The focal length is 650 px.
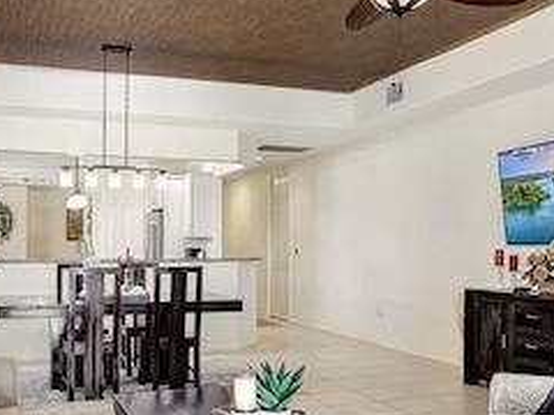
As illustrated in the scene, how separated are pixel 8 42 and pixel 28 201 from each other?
452cm

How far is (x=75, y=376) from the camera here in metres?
4.79

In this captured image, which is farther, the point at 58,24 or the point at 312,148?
the point at 312,148

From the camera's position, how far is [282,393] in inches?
92.7

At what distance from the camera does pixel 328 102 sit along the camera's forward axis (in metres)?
7.36

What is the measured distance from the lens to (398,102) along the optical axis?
6.54 metres

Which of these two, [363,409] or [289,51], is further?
[289,51]

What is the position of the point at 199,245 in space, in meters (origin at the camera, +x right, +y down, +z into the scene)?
(-0.98, 0.49, 7.93)

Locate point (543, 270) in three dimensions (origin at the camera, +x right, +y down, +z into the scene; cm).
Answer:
(198, 50, 504)

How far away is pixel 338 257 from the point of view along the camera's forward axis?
8.76m

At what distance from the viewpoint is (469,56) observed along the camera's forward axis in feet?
18.6

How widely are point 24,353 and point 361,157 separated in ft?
15.1

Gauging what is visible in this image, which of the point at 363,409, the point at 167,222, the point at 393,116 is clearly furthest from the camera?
the point at 167,222

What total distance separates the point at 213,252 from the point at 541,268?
4.16 m

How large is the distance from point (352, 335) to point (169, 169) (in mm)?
3123

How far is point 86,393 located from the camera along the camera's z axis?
15.7 feet

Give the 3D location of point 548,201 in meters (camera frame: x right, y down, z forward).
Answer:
(2.13, -0.02, 5.37)

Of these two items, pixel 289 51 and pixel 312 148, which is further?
pixel 312 148

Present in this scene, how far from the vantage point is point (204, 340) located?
7282mm

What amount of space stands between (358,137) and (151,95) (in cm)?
268

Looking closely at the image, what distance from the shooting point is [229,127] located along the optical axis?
7239mm

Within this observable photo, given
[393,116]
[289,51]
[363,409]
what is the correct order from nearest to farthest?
[363,409], [289,51], [393,116]

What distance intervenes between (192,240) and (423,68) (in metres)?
3.43
